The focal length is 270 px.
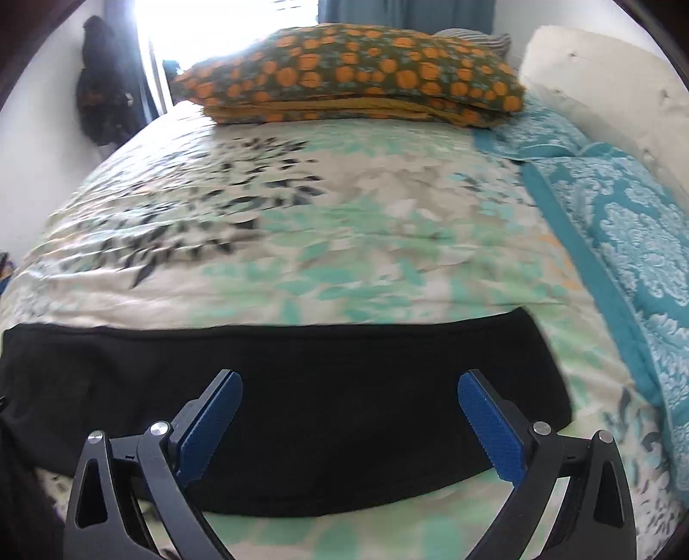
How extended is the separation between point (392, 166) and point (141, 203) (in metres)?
0.46

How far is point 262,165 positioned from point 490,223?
393 millimetres

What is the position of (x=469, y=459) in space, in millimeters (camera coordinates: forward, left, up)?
(149, -86, -116)

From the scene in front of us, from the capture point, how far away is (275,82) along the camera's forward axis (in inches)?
18.65

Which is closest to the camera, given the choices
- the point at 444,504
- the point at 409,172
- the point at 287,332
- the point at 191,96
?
the point at 444,504

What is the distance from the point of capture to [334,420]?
17.1cm

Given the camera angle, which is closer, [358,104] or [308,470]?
[308,470]

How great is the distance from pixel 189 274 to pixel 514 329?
35.2 cm

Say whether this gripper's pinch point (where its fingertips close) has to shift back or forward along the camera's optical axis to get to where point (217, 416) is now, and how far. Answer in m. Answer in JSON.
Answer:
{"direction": "back", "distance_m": 0.042}

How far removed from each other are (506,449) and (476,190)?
40.8cm

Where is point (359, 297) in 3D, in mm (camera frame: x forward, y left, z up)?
(247, -11, -1)

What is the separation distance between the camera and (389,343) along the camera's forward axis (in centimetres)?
21.4

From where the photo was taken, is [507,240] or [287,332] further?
[507,240]

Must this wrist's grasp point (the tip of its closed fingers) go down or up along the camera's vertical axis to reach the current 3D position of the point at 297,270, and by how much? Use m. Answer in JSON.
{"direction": "up", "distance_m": 0.063}

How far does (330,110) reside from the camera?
57.2cm

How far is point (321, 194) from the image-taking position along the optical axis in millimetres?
356

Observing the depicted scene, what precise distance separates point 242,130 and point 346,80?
292mm

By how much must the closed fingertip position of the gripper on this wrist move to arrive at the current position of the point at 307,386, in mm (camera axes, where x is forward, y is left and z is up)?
(58, 31, -30)

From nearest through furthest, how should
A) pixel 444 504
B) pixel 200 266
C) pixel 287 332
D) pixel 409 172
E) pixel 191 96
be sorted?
pixel 444 504 → pixel 287 332 → pixel 200 266 → pixel 409 172 → pixel 191 96

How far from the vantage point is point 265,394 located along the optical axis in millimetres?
181

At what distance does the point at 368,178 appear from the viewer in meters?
0.38

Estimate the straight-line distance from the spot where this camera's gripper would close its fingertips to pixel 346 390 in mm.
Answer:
64

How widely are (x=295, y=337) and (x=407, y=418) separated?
11.0 cm

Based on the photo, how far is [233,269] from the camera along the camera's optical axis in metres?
0.27

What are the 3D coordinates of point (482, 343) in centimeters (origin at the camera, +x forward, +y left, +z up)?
(21.1, -11.8, -4.2)

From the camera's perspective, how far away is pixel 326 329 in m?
0.22

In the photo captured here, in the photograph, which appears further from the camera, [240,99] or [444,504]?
[240,99]
